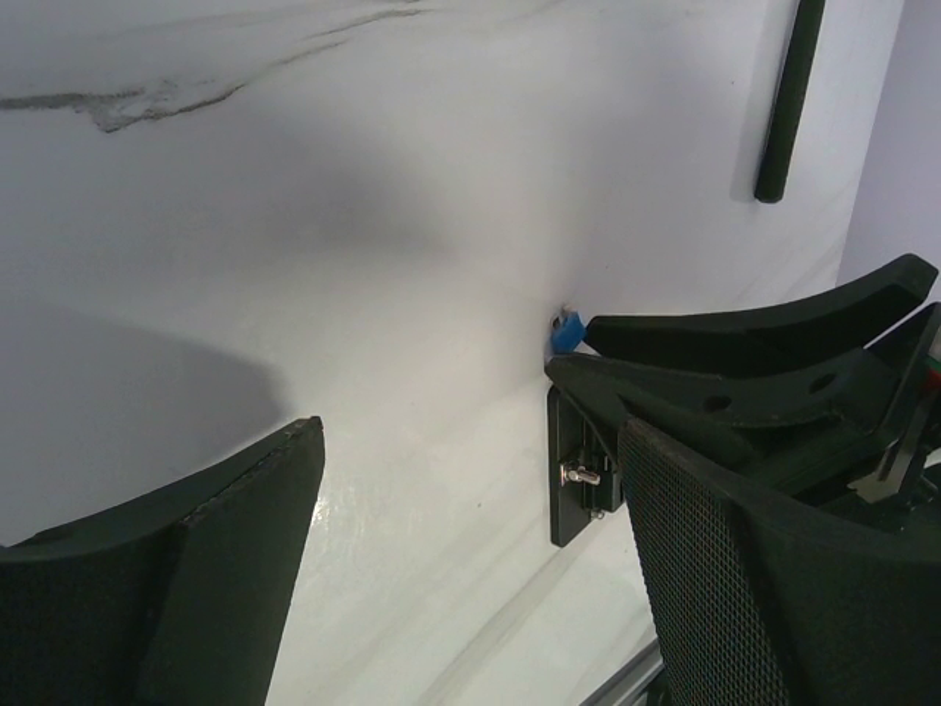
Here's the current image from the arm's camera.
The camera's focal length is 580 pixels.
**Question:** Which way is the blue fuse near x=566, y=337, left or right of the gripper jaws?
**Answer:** right

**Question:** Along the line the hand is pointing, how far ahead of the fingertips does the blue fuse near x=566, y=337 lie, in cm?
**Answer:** 8 centimetres

